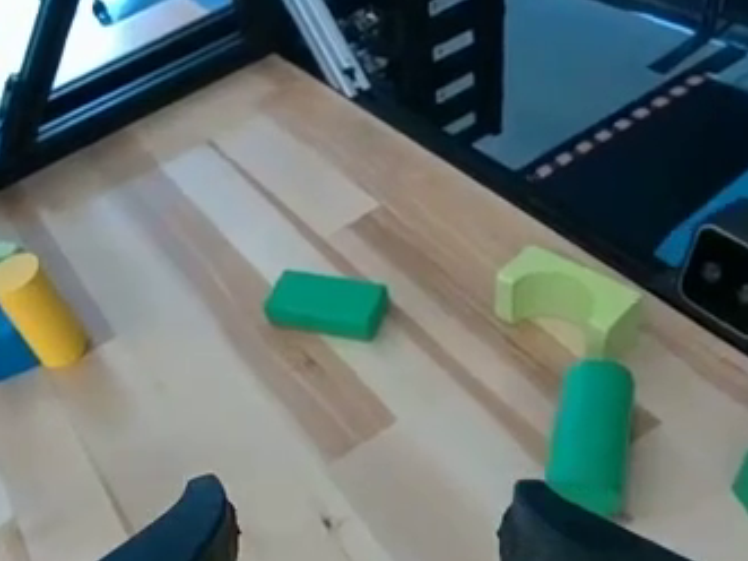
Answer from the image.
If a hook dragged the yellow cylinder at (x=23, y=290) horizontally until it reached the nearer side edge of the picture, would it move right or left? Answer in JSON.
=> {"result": "left"}
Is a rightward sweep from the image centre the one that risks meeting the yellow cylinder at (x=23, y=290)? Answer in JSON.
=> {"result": "no"}
